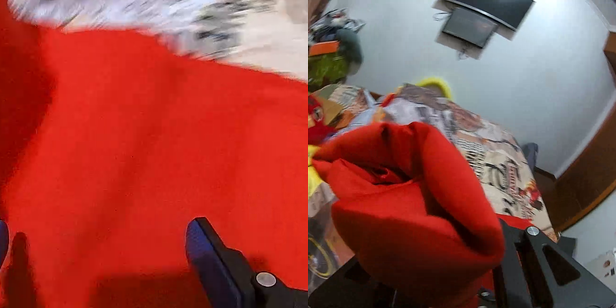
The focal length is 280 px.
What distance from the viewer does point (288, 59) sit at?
0.692 ft

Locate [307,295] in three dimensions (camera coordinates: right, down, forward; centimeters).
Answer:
(5.2, 4.4, 7.2)

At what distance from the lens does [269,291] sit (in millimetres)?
72

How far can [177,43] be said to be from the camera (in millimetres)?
248

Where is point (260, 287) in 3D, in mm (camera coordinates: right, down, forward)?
(34, 39, 74)

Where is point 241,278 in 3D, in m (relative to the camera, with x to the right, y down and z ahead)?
(0.029, 0.038, 0.078)

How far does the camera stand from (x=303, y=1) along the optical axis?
11.40 inches

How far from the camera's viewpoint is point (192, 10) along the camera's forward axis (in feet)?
0.85

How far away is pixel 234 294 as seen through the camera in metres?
0.07

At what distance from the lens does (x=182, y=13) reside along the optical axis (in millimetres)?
260

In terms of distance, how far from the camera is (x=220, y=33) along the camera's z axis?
235mm

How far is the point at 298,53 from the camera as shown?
212 millimetres
